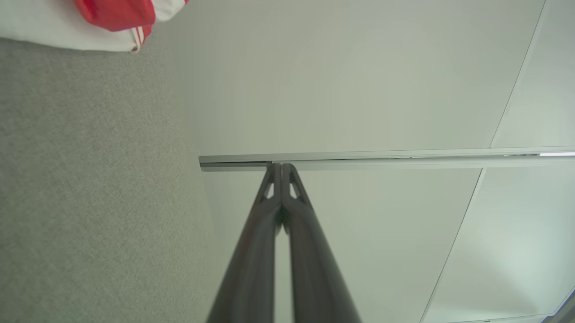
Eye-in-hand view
(1) How far would I have to move to get from the spot at 461,251 to the spot at 471,151 in a straight line?
[1] 47.7 cm
[2] 79.8 cm
Solution: 1
(2) Identify the one closer to the camera: the spot at 461,251 or the spot at 471,151.
[1] the spot at 471,151
[2] the spot at 461,251
Solution: 1
(3) farther from camera: the spot at 270,121 or the spot at 44,98?
[1] the spot at 44,98
[2] the spot at 270,121
Solution: 2
(4) What depth does the camera see the garment at 121,18 at?
[1] 6.9 cm
[2] 14.9 cm
[3] 1.5 cm
[4] 3.2 cm
Solution: 2
(5) Say the depth of the spot at 515,289.
[1] 196.3 cm
[2] 371.2 cm
[3] 103.8 cm
Solution: 3
(6) Compute the depth difference, the spot at 222,33 minus the spot at 164,134.
[1] 29.6 cm
[2] 59.4 cm
[3] 20.9 cm
[4] 41.9 cm
Solution: 1
(7) The garment at 121,18 is how far from the spot at 44,98?
[1] 15.1 cm
[2] 7.5 cm
Solution: 2
